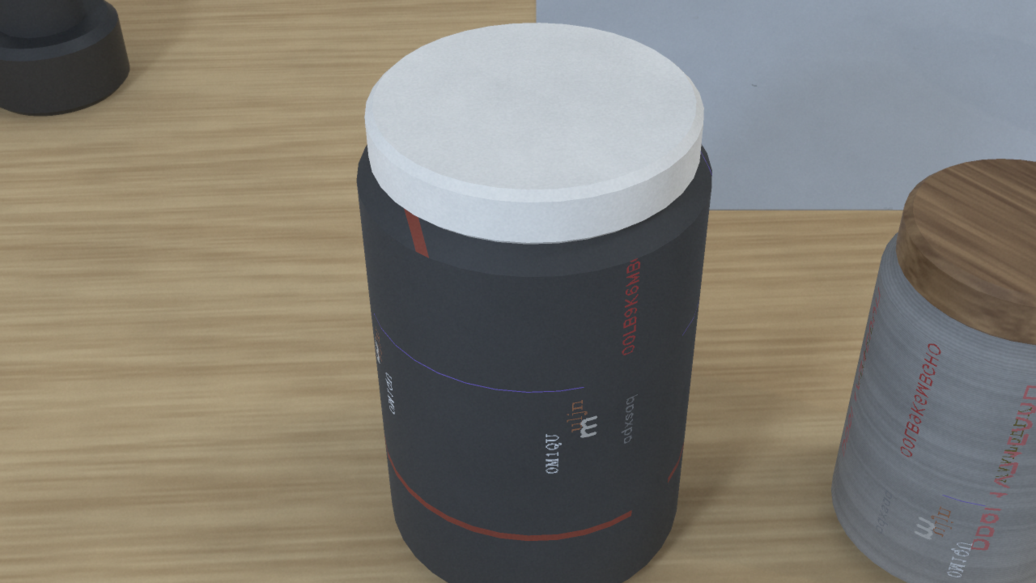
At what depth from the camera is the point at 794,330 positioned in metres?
0.457

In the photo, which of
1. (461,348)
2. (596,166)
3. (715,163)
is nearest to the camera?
(596,166)

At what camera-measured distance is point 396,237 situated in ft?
0.955

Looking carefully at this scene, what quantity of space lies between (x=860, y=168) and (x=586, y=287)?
0.957 ft

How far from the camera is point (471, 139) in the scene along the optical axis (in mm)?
287

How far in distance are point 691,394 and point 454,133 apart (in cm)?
17.6

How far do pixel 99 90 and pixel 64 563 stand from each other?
0.906 ft

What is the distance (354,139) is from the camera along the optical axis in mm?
561

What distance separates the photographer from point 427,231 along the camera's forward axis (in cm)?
28.7

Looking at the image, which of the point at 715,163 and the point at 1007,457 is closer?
the point at 1007,457

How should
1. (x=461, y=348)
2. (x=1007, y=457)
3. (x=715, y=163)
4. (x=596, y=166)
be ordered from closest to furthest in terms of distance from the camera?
1. (x=596, y=166)
2. (x=461, y=348)
3. (x=1007, y=457)
4. (x=715, y=163)

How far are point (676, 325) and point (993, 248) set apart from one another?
3.17 inches

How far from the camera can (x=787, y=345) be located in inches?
17.74

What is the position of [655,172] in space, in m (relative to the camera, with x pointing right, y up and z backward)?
(0.031, 0.027, -0.279)

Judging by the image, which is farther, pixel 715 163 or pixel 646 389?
pixel 715 163

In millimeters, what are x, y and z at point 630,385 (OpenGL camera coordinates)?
(28, -23, -311)

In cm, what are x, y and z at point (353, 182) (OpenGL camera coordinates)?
(-7.1, 4.7, -53.4)

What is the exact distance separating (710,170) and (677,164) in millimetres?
30

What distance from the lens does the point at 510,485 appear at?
1.065 feet

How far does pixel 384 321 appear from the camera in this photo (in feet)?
1.040

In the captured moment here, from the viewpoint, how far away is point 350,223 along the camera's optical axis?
0.511m
